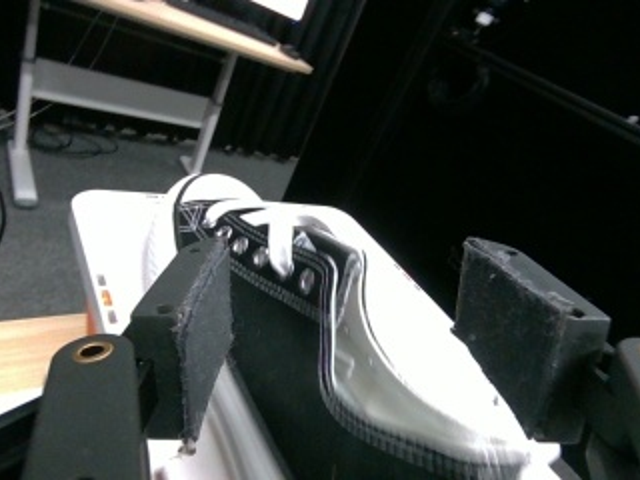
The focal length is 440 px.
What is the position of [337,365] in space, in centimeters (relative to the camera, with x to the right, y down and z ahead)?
(0.7, 5.0, 17.2)

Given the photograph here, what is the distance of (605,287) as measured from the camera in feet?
3.77

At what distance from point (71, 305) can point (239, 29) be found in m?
1.15

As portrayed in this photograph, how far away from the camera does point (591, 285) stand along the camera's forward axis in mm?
1169

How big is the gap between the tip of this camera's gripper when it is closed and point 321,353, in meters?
0.07

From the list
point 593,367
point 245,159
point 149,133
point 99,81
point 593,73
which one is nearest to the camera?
point 593,367

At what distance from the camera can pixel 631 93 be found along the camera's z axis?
1.11 m

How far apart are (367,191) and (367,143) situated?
197mm

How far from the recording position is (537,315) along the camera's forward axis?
8.0 cm

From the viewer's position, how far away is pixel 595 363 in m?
0.07

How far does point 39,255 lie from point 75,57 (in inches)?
33.55

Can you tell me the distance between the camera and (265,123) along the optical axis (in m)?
2.42

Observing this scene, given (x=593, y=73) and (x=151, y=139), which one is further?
(x=151, y=139)

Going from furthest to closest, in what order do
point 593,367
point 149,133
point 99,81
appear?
point 149,133 → point 99,81 → point 593,367

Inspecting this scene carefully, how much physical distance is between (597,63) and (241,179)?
64.24 inches

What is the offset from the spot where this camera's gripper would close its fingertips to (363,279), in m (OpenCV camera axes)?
(0.011, 0.008, 0.065)

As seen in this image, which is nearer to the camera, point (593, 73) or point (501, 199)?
point (593, 73)

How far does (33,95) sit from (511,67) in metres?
1.66

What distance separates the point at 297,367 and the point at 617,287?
48.37 inches

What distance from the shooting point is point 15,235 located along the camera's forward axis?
1349 millimetres

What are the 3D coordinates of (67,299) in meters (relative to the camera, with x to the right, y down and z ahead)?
(-0.745, 0.174, 1.250)

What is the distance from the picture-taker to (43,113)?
1.88 metres

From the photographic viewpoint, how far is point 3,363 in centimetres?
34.7

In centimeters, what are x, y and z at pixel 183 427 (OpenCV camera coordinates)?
(-2.4, 3.2, 7.3)

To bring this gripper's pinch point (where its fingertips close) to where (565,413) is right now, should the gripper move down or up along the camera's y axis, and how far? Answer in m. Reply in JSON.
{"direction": "down", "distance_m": 0.023}

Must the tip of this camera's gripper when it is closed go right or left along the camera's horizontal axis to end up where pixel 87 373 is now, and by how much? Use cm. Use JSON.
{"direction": "left", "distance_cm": 3.9}

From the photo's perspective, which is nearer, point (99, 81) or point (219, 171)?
point (99, 81)
